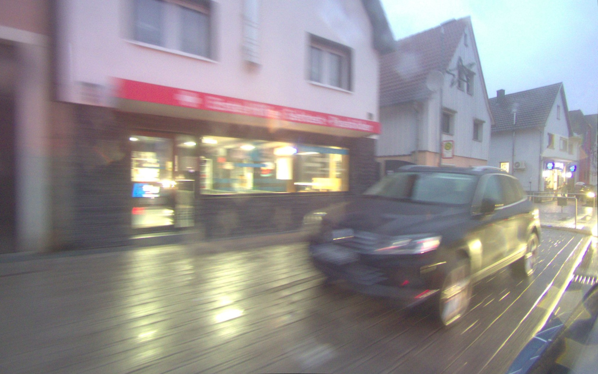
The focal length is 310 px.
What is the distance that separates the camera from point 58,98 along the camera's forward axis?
19.4ft

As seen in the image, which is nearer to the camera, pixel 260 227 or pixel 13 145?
pixel 13 145

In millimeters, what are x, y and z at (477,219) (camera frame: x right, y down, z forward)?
(2018, 383, 3415)

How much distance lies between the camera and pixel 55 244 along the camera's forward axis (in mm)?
5487

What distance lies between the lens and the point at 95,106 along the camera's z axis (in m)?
5.77

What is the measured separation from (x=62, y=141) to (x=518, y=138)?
3383 centimetres

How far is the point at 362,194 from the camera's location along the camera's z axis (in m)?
4.79

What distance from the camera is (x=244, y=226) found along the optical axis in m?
7.42

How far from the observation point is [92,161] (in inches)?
226

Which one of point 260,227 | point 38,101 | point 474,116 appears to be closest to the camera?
point 38,101

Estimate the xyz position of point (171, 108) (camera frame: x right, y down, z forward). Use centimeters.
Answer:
(-243, -141, 608)

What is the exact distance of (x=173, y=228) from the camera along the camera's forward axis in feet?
22.9

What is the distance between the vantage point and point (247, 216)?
24.4ft

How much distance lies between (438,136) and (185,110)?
40.3 ft

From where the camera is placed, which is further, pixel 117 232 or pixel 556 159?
pixel 556 159

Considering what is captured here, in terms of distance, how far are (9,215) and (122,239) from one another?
179cm

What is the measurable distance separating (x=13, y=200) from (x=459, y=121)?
17280 millimetres

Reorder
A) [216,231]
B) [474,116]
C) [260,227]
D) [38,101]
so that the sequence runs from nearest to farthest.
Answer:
[38,101]
[216,231]
[260,227]
[474,116]

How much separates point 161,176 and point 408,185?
5.18m

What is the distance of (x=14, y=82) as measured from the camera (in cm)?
532

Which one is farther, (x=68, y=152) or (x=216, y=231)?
(x=216, y=231)

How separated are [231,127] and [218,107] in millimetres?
1196

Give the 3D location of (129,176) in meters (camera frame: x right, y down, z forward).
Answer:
(-3.34, -0.14, 6.23)
